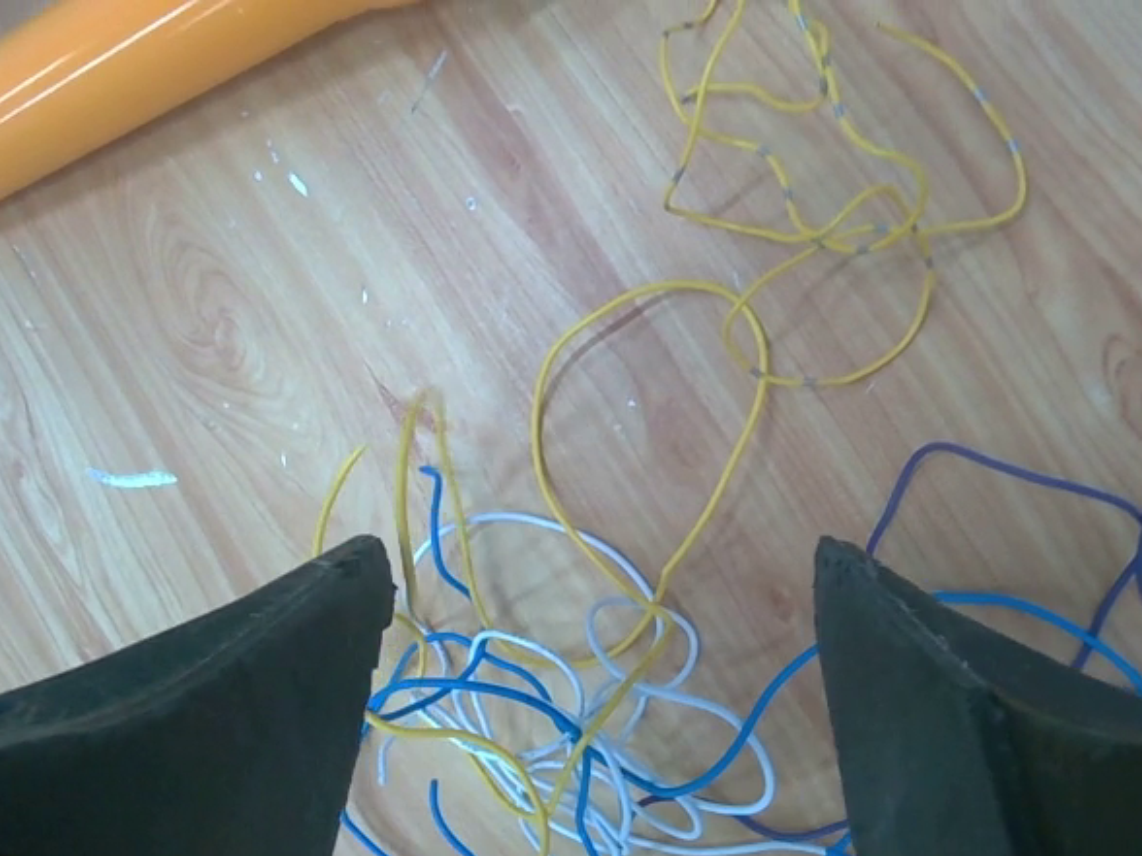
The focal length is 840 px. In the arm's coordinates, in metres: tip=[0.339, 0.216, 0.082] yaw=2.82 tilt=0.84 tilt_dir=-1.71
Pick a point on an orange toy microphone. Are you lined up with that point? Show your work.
Orange toy microphone: pixel (109, 59)
Going straight down, the gripper lands at: (661, 516)
Gap right in the picture ~ -0.137 m
Gap up in the picture ~ 0.119 m
Picture right, in the arm's axes = (cos(yaw), sin(yaw)) = (cos(2.82), sin(2.82)) = (-0.949, 0.316)
Picture up, in the arm's axes = (-sin(yaw), cos(yaw)) = (-0.316, -0.949)
Move = gap right * picture right + gap up * picture up = -0.137 * (-0.949, 0.316) + 0.119 * (-0.316, -0.949) = (0.092, -0.156) m
Target = tip + move = (0.339, 0.216) + (0.092, -0.156) = (0.431, 0.060) m
Distance to move = sqrt(0.092**2 + (-0.156)**2) = 0.181 m
Lined up (within 0.02 m)? 0.181 >= 0.02, so no
